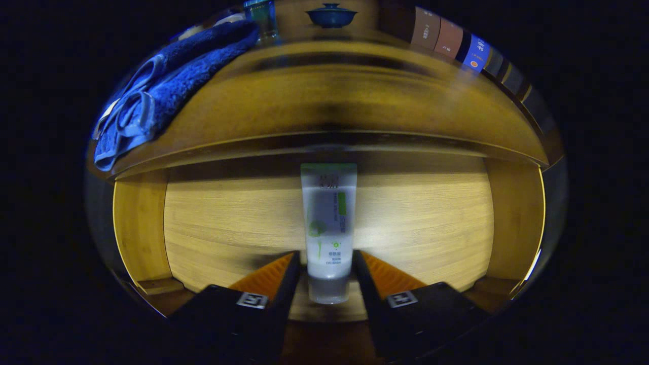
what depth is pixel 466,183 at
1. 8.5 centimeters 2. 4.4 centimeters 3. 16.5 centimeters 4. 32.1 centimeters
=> 3.
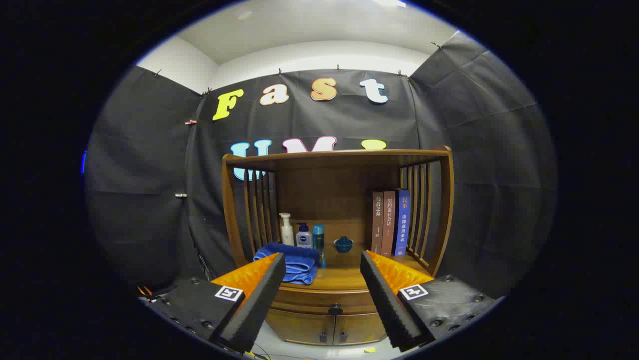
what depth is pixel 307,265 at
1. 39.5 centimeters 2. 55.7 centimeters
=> 1.
